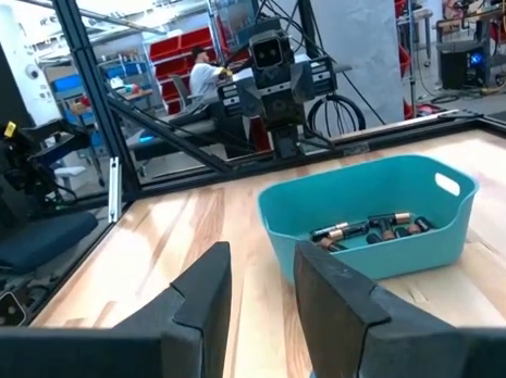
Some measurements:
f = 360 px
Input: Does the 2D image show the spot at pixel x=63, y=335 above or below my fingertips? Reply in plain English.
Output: The spot at pixel x=63, y=335 appears below the fingertips in the 2D image.
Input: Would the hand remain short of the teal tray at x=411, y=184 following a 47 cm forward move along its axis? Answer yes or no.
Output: No
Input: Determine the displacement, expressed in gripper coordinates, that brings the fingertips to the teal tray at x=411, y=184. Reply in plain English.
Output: In the end effector's own frame, reaching the teal tray at x=411, y=184 takes a move of 21.1 cm to the right, 7.5 cm down and 31.2 cm forward.
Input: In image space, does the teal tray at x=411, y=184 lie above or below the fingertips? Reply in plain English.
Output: In the photo, the teal tray at x=411, y=184 is above the fingertips.
